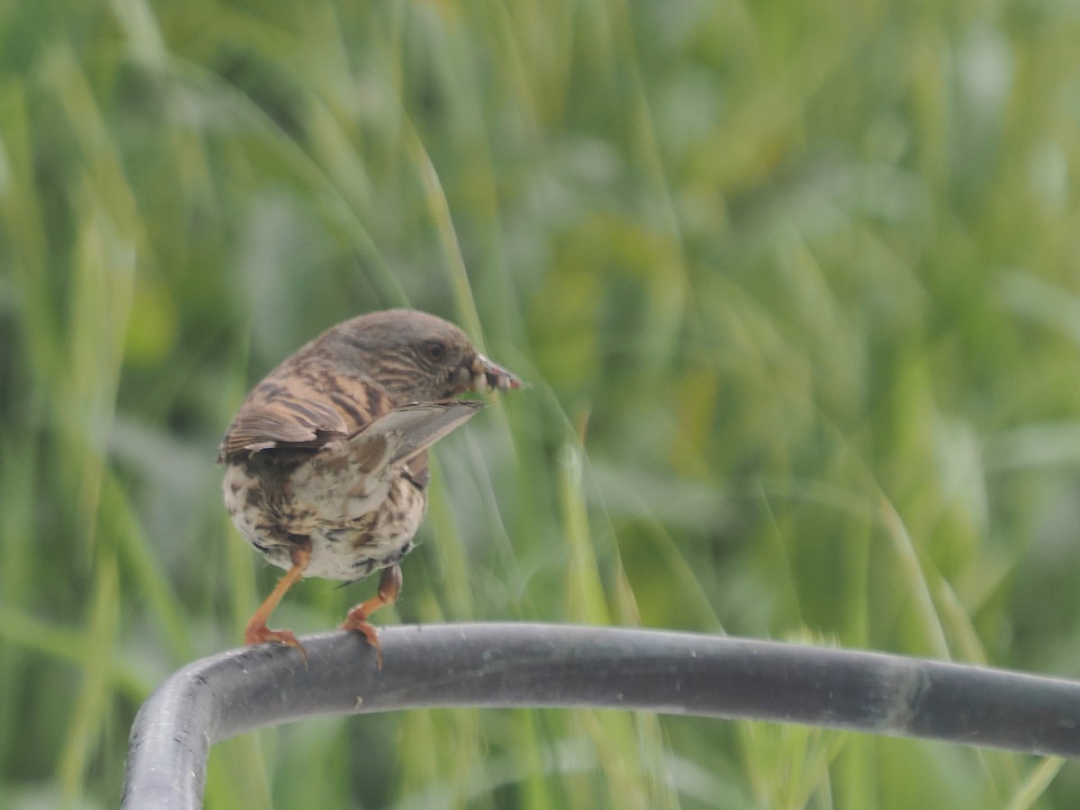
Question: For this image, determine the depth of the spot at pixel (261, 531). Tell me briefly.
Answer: Depth: 56.4 cm.

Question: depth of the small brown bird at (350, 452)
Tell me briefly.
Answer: Roughly 53.9 cm.

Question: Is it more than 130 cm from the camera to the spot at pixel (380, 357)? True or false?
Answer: False

